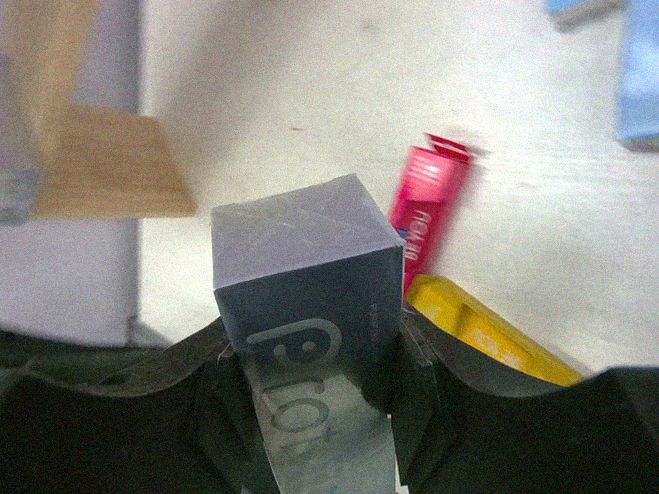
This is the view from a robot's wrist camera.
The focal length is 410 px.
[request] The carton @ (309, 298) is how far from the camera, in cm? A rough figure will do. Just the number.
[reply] 9
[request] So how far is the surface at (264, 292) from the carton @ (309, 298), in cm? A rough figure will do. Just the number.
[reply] 1
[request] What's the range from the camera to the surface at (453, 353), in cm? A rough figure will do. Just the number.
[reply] 9
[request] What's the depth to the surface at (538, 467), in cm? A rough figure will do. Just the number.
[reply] 5
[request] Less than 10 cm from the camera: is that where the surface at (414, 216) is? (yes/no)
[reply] No
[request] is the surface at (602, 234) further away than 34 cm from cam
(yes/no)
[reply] No
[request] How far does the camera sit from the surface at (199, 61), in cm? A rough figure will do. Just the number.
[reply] 57
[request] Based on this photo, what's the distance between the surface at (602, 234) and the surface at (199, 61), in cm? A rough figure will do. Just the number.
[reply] 54
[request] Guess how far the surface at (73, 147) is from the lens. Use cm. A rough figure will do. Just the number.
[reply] 53
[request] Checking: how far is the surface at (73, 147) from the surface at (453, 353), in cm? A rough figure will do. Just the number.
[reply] 60
